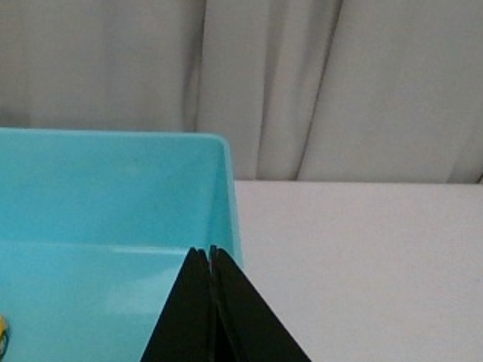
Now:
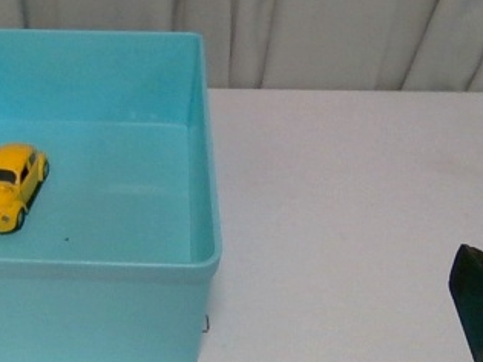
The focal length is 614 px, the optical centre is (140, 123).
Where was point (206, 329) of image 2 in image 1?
out of view
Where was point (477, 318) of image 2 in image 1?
on the gripper
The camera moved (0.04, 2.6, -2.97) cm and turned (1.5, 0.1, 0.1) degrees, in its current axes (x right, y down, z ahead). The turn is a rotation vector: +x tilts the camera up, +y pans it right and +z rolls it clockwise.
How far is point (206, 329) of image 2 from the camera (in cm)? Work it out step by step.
Match in image 1: out of view, so can't triangulate
Depth by eye ~ 40.8 cm
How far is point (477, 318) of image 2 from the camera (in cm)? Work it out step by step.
Match in image 1: it moves with the camera, so can't triangulate
Depth by eye ~ 9.4 cm
